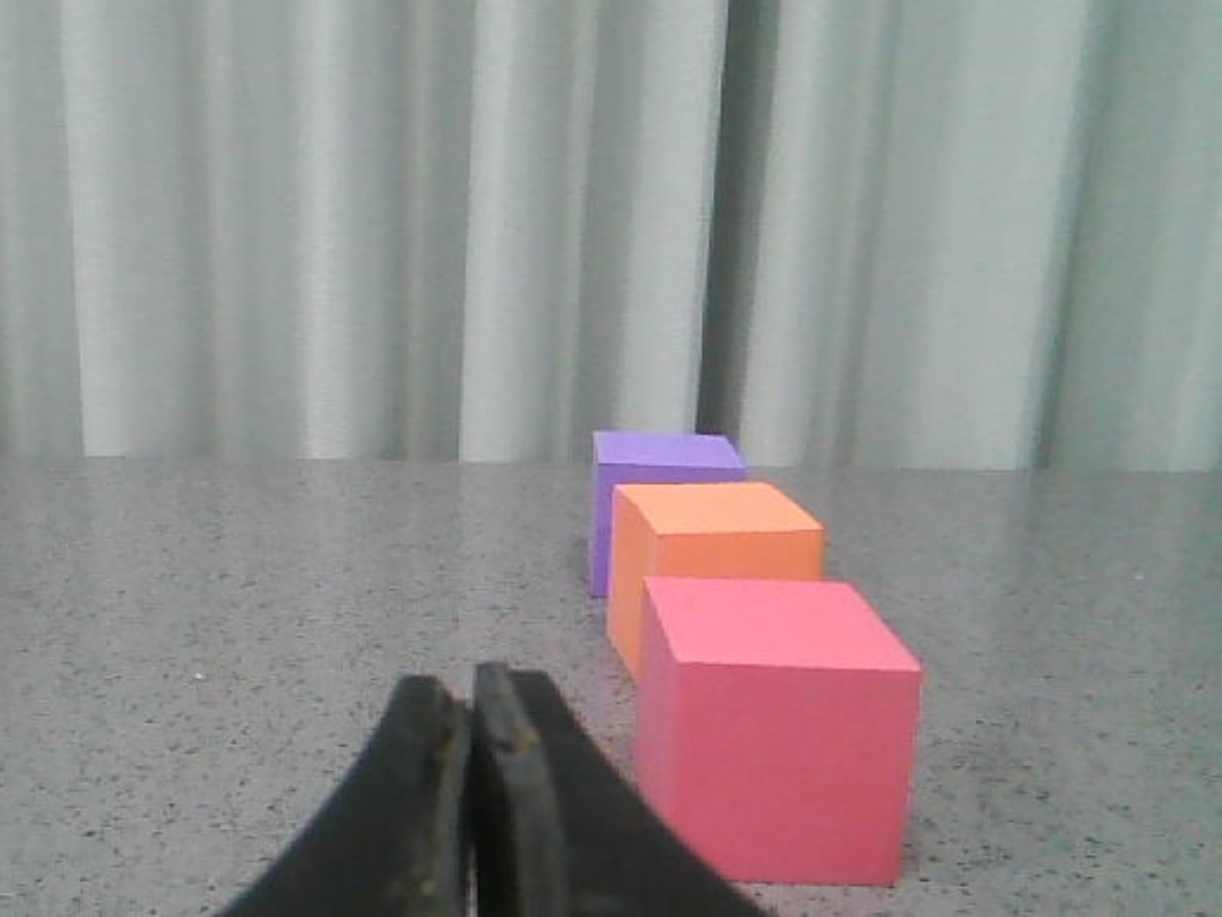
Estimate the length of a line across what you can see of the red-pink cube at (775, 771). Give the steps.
Real span ≈ 8.1 cm
Edges: (771, 879), (784, 581)
Span in pixels = √((784 - 771)² + (879 - 581)²) = 298 px
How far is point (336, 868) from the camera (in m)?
0.076
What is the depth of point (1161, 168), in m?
0.707
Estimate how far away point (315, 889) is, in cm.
7.3
